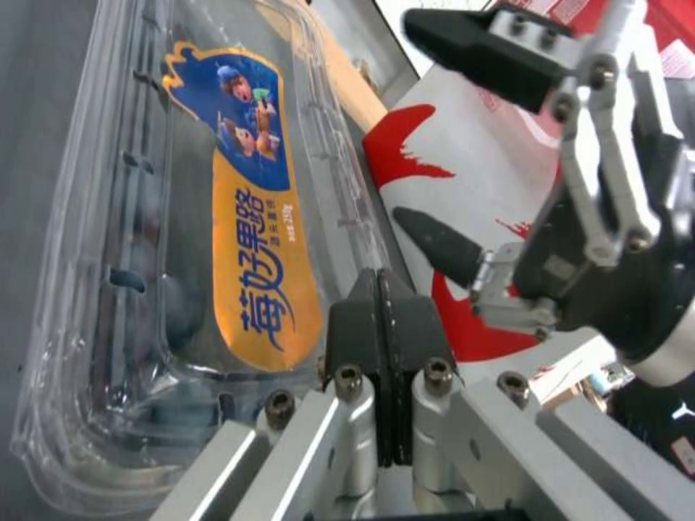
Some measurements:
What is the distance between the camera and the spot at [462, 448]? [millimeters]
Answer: around 83 millimeters
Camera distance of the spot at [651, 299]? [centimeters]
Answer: around 14.0 centimeters
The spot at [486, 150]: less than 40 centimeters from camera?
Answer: yes
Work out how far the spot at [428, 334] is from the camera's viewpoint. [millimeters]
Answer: around 112 millimeters
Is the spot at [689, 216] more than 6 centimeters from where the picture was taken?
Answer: yes
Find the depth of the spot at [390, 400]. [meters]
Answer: around 0.100 meters
